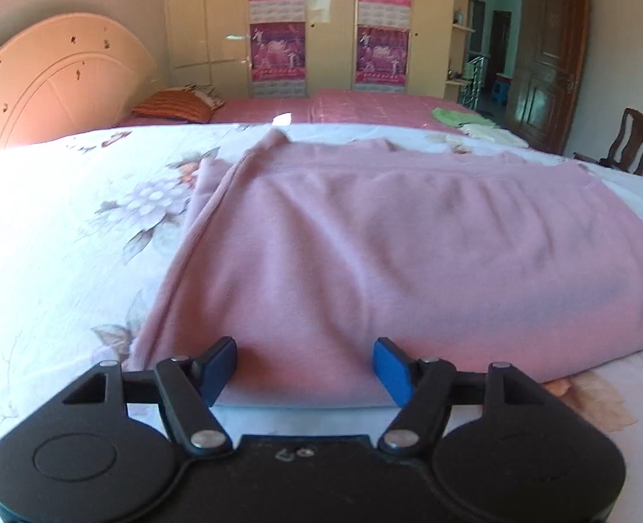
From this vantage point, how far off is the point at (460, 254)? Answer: ~20.4 cm.
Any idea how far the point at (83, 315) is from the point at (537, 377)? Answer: ~26.9 cm.
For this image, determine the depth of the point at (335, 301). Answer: ~17.6 cm.
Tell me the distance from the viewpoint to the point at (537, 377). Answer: ~14.3 cm.
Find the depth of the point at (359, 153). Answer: ~32.3 cm.
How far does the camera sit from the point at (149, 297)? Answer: ~18.0 cm.
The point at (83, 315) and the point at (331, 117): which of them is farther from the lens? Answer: The point at (331, 117).
